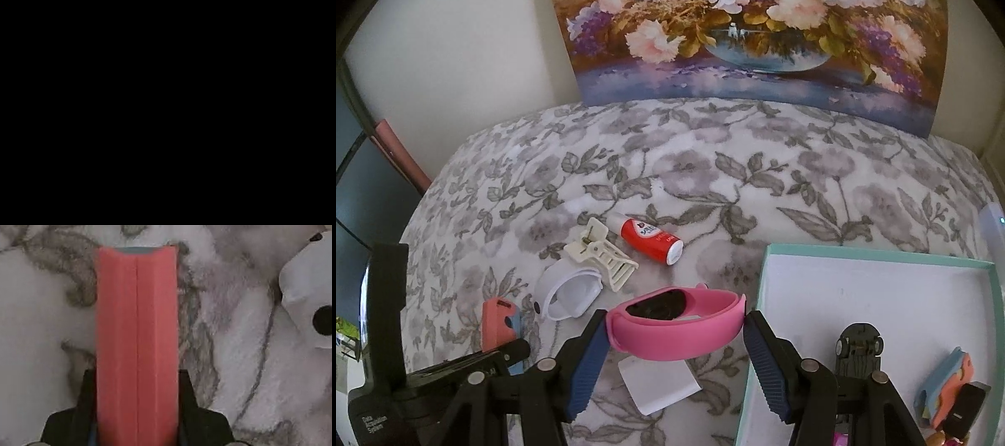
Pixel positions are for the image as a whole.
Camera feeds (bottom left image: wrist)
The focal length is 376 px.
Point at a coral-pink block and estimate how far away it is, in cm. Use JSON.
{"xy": [136, 354], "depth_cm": 9.2}
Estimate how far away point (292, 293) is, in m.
0.131
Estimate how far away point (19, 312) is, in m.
0.129
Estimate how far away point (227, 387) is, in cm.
13.3
